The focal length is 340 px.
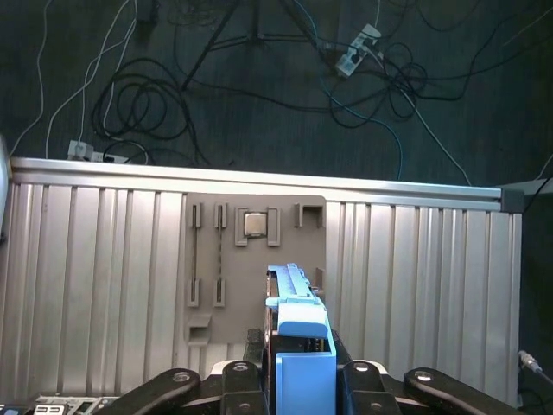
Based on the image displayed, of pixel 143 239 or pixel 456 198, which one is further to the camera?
pixel 456 198

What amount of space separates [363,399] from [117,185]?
0.492 m

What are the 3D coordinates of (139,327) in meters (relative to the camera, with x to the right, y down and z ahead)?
(-0.201, 0.169, 0.498)

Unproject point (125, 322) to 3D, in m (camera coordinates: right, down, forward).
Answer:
(-0.221, 0.162, 0.496)

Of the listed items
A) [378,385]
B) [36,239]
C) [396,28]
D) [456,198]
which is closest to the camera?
[378,385]

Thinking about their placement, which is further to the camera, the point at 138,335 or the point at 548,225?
the point at 548,225

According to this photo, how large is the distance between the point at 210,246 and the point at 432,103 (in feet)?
4.273

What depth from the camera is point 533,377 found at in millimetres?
1421

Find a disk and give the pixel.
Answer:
(298, 302)

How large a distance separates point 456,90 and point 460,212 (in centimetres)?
113.6

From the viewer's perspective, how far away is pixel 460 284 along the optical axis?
1.770ft

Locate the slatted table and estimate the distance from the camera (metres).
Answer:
(94, 286), 0.494 metres

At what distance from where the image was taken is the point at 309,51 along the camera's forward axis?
4.555 feet

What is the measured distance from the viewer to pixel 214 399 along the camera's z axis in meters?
0.101

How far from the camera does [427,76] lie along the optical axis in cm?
143.0

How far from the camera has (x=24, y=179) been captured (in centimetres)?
48.9

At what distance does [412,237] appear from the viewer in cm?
53.6

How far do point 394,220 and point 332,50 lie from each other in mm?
1094

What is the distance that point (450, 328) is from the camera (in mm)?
535
